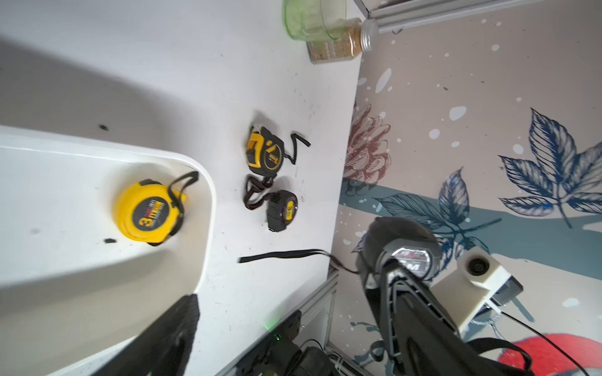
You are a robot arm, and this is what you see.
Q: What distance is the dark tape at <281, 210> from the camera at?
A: 37.2 cm
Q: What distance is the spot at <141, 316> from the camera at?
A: 20.9 cm
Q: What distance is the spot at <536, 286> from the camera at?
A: 44.6 cm
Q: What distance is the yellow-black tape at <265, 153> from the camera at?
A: 31.8 cm
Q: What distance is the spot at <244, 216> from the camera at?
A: 35.6 cm
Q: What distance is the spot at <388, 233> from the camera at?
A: 19.8 cm
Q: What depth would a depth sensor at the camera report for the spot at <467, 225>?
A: 51.0 cm
